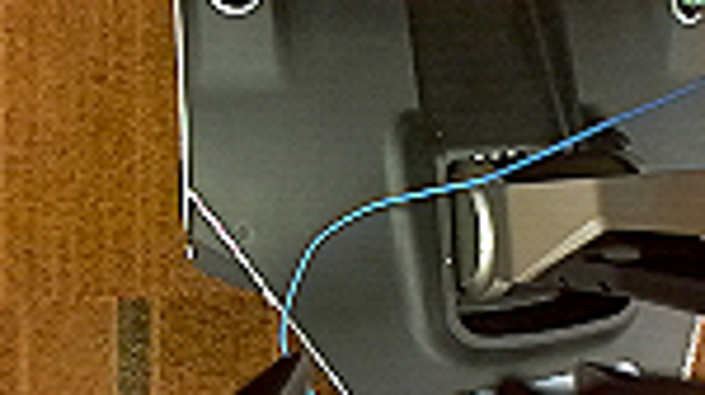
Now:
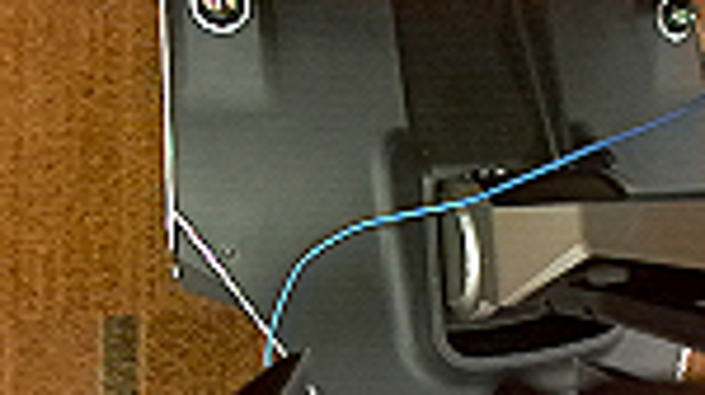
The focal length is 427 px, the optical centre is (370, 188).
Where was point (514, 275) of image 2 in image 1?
[528, 251]
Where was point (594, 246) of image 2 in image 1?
[610, 220]
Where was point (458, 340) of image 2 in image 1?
[472, 322]
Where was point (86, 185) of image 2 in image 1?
[100, 171]
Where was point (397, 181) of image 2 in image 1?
[410, 162]
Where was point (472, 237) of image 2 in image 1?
[486, 217]
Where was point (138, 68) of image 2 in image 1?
[148, 53]
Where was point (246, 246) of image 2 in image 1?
[260, 226]
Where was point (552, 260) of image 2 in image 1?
[566, 236]
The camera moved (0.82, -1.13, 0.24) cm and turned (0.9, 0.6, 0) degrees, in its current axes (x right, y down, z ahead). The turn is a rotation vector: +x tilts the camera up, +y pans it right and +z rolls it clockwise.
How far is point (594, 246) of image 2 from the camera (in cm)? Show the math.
Same point in image 1: (610, 220)
Lens distortion: small
Without the rotation = (610, 220) rotated by (-0.9, -0.6, 0) degrees = (604, 227)
Parallax in y = 227 - 246 = -19 px
Pixels from centre = 227 - 188 = 39 px
Depth = (focal length * move down - pixels from centre * move ahead) / parallax = (427 * (-1.13) - 39 * 0.24) / (-19) = (-482.51 - 9.36) / (-19) = -491.87 / (-19) = 25.9 cm
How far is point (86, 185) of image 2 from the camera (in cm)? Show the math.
Same point in image 1: (100, 171)
Lens distortion: small
Without the rotation = (100, 171) rotated by (-0.9, -0.6, 0) degrees = (94, 178)
Parallax in x = 94 - 86 = 8 px, too small to triangulate
Depth ≈ 61.9 cm
